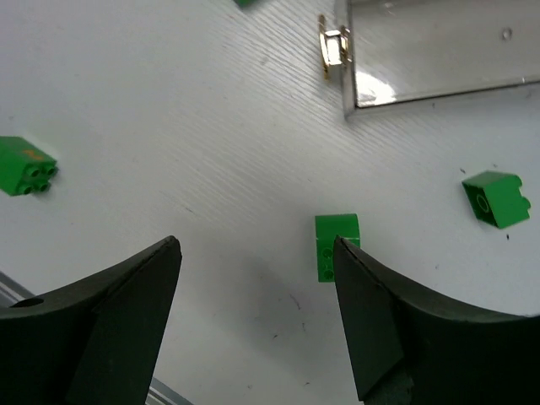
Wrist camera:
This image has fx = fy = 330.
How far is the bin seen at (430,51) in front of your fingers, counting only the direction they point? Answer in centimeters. 14.6
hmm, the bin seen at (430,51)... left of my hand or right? right
